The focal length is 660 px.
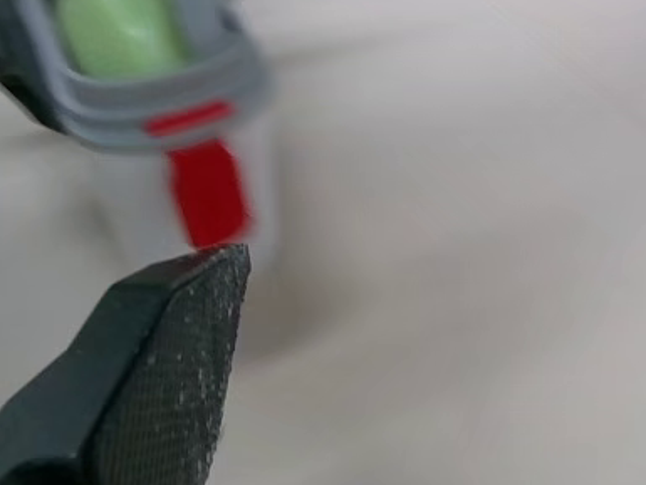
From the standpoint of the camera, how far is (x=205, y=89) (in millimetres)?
140

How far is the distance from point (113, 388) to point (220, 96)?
9.0 cm

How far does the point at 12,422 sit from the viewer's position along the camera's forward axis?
6.3 centimetres

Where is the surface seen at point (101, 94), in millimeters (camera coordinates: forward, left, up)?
(138, 44, 30)

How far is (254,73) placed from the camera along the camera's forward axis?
0.145 m

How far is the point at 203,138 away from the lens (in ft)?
0.471

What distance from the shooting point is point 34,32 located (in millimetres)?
161

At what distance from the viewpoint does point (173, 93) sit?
0.454ft

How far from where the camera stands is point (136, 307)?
7.3 centimetres

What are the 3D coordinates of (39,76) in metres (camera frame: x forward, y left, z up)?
(0.174, 0.071, 0.042)

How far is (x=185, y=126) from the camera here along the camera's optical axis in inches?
5.53

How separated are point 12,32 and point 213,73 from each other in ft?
0.236

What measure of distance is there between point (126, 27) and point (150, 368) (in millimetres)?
99

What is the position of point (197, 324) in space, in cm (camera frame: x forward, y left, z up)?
(8.2, 1.5, -1.0)

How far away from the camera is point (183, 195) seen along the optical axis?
154 millimetres
